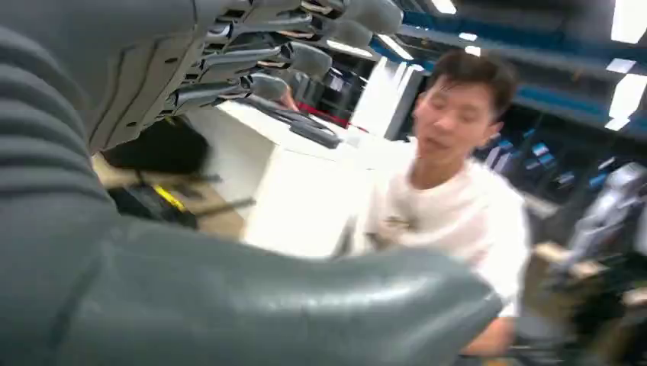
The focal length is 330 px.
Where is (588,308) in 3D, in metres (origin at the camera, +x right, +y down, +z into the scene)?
(1.189, 0.568, 1.478)

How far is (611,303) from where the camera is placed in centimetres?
142.5

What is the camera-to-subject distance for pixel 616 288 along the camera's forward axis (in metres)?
1.411

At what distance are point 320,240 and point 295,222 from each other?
0.067m

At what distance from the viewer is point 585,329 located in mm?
1502

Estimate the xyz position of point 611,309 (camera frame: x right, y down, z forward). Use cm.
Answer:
(125.0, 55.2, 142.9)

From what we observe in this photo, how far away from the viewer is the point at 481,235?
0.688m

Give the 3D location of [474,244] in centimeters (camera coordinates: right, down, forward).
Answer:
(30.9, 12.7, 69.3)

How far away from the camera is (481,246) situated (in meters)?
0.686

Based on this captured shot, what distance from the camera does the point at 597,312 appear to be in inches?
57.62

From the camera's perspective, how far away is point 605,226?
150.2cm

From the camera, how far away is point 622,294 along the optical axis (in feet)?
4.582

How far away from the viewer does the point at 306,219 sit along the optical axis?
1.547 ft
